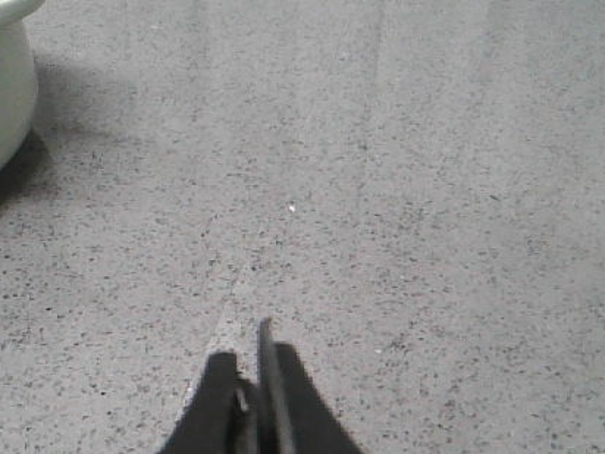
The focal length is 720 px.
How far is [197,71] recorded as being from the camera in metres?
0.54

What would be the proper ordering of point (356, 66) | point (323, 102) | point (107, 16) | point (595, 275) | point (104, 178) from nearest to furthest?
1. point (595, 275)
2. point (104, 178)
3. point (323, 102)
4. point (356, 66)
5. point (107, 16)

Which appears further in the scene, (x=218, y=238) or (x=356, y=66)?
(x=356, y=66)

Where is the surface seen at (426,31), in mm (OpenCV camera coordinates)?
(102, -162, 607)

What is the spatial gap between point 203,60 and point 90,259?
232mm

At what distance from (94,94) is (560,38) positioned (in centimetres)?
37.4

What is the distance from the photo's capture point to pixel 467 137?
48.2 centimetres

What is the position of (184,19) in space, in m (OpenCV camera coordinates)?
(-0.100, -0.176, 0.604)

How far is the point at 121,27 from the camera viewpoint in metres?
0.59

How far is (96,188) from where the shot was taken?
1.369 feet

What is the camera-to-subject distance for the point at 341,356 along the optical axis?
0.33m

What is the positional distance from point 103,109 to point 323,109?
152mm

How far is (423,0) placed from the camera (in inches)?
25.82

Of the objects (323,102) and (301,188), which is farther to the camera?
(323,102)

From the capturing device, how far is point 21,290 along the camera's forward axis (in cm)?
35.1

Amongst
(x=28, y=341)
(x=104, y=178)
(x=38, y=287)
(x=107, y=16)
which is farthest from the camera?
(x=107, y=16)

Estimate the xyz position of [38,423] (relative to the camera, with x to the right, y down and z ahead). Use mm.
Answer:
(-109, 81, 294)

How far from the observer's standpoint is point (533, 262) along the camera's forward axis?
39.1cm

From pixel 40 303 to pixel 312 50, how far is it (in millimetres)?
317

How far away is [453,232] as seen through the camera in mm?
407

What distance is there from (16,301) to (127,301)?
0.05 metres

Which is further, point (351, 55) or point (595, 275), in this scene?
point (351, 55)

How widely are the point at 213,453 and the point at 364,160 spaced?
15.08 inches
